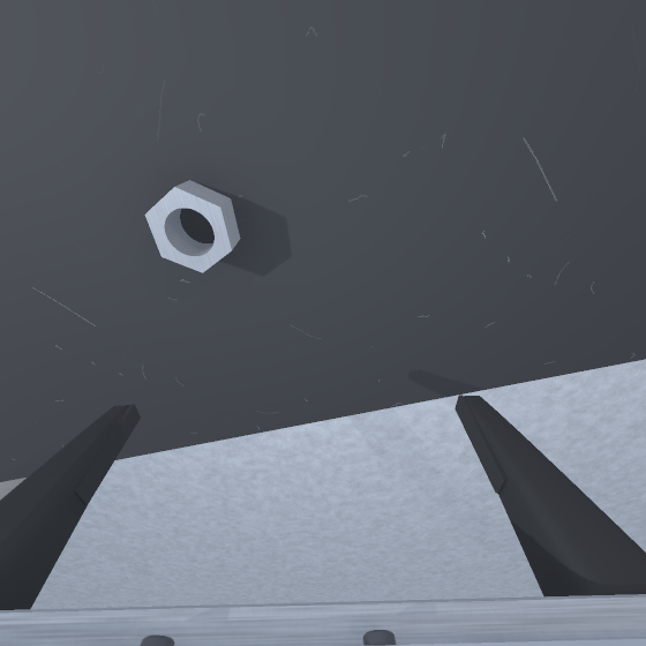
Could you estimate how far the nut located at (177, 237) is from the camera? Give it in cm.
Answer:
14.2 cm.
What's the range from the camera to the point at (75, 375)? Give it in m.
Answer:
Its depth is about 0.201 m.
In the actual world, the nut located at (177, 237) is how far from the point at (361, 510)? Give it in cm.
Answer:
239.5 cm or so.
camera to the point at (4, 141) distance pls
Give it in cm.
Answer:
Somewhere near 12.9 cm.
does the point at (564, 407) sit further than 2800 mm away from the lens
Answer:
Nope
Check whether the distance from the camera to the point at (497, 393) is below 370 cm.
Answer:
Yep
